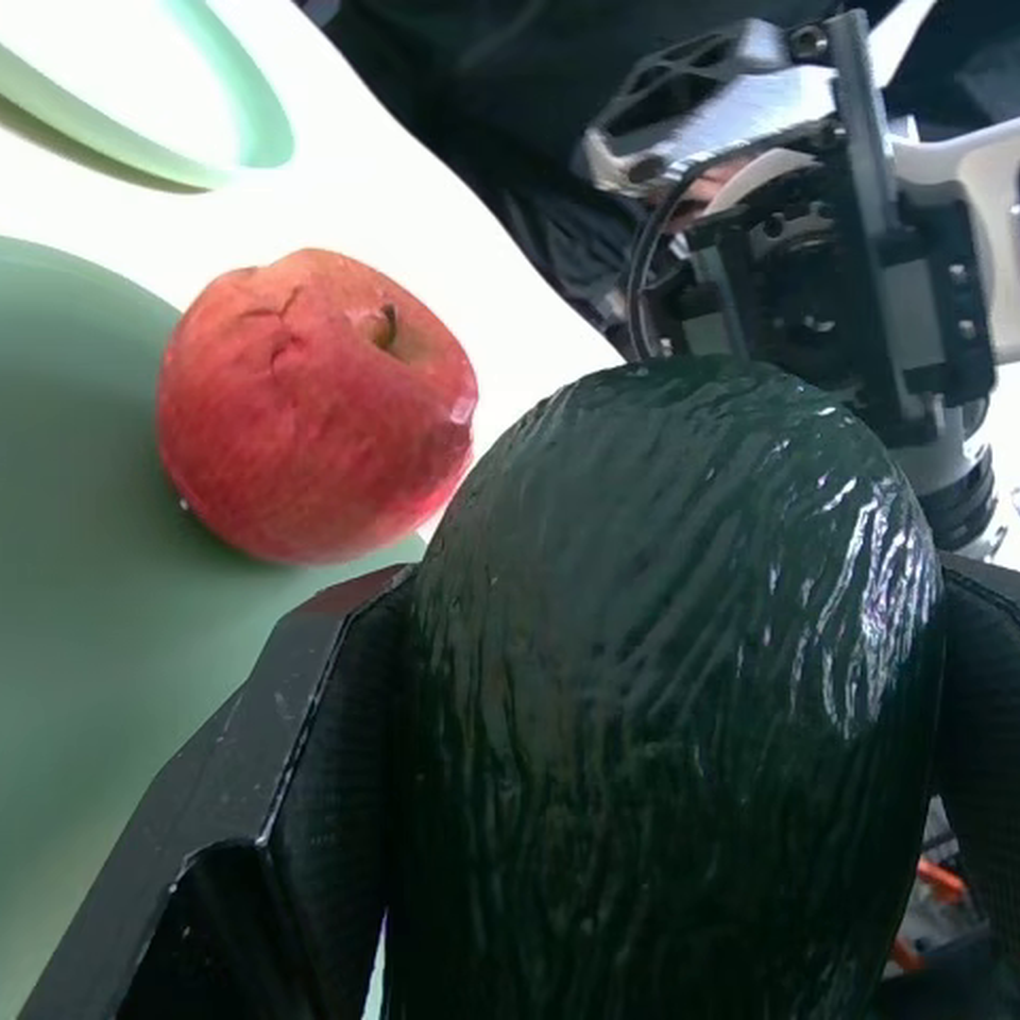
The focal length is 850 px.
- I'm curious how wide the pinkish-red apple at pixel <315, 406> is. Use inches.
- I'd estimate 2.8 inches.
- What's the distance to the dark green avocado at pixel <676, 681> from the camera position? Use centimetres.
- Estimated at 6.6 centimetres.
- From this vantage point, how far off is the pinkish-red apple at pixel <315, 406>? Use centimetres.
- It's roughly 18.0 centimetres from the lens.
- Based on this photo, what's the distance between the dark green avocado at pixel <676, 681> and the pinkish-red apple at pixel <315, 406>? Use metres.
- Best guess: 0.135 metres.
